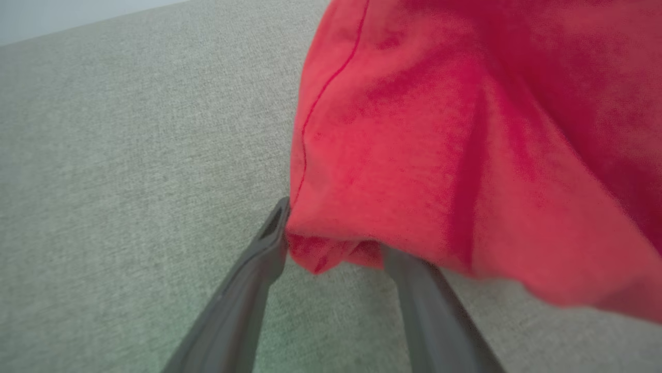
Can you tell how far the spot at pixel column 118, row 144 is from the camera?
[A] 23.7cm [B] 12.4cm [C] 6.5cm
[B]
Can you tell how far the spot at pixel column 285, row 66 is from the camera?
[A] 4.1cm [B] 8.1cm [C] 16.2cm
[C]
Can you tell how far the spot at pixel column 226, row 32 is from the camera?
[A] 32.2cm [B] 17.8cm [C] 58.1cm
[B]
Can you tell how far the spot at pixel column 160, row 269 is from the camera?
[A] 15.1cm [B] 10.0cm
[B]
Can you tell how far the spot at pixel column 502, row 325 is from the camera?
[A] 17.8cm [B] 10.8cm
[B]
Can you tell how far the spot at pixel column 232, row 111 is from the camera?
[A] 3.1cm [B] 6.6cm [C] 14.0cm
[C]
